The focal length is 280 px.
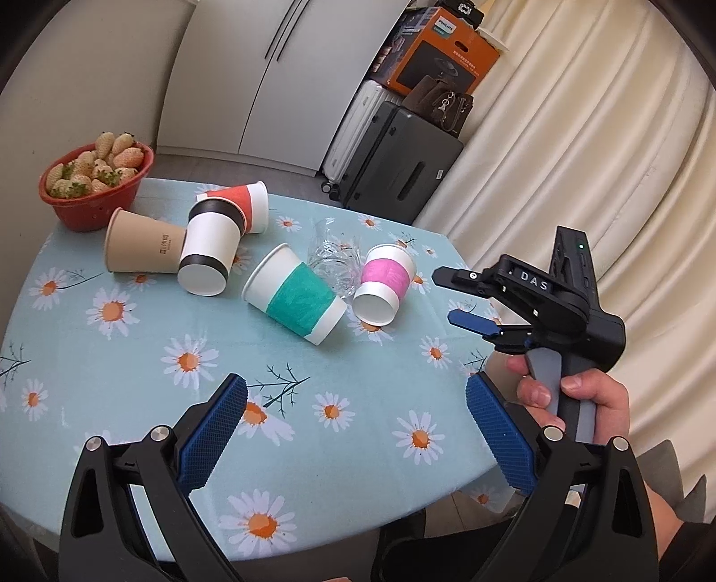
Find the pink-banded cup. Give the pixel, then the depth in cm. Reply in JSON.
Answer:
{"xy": [385, 284], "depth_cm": 32.8}

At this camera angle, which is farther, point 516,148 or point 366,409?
point 516,148

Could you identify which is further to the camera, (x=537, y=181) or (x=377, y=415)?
(x=537, y=181)

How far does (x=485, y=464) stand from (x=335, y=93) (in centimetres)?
163.6

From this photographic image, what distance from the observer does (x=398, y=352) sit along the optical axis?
0.345m

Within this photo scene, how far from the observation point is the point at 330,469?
0.695 feet

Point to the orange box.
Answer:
[441,56]

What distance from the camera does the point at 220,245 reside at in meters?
0.251

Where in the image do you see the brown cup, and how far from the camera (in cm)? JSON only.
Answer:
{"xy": [143, 247], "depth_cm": 21.1}

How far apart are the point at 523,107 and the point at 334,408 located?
132.9cm

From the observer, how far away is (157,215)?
0.994ft

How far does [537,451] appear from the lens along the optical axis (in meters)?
0.061

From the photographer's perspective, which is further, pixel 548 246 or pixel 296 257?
pixel 548 246

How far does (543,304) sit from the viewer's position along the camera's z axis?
16.6 centimetres

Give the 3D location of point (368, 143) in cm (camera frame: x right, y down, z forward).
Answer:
(3.8, -75.5, 118.2)

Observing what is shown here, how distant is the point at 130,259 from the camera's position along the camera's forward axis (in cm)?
20.6

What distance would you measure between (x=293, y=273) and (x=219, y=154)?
1472 mm

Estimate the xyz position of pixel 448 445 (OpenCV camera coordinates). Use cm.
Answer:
(10.3, 16.9, 28.0)

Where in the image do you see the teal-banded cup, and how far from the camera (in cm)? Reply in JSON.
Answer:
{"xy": [298, 299], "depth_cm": 25.7}

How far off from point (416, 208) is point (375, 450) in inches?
51.12

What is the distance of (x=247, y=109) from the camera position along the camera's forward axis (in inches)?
43.85
